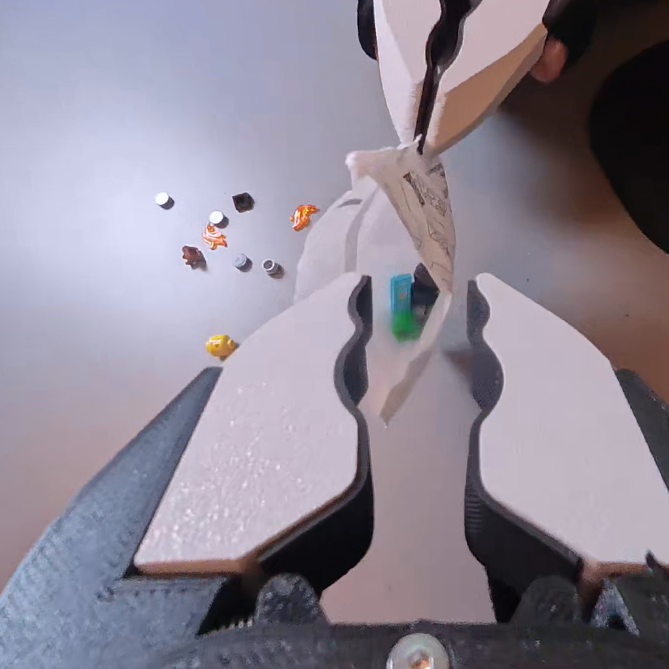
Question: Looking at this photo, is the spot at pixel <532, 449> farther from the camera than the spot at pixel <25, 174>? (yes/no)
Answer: no

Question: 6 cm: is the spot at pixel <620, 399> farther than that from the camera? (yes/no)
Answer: yes

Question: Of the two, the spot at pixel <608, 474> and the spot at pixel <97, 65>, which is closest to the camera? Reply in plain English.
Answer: The spot at pixel <608, 474> is in front.

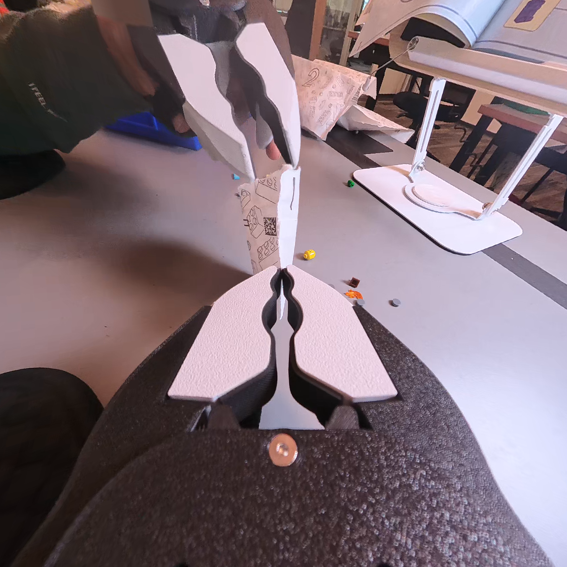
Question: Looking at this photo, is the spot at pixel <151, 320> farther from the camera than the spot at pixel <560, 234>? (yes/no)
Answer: no

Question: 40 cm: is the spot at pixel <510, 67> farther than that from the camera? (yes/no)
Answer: no

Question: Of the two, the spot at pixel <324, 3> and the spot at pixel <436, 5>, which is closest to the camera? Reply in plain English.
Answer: The spot at pixel <436, 5> is in front.

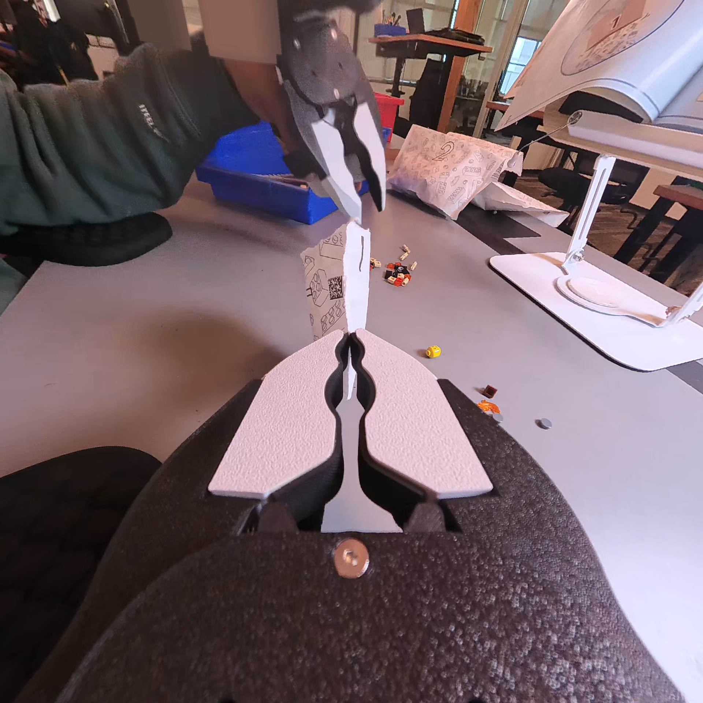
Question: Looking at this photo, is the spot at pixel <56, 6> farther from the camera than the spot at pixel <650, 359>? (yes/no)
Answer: yes

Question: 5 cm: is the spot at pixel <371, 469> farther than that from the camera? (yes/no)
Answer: yes

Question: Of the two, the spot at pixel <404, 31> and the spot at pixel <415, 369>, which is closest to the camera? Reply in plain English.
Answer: The spot at pixel <415, 369> is in front.

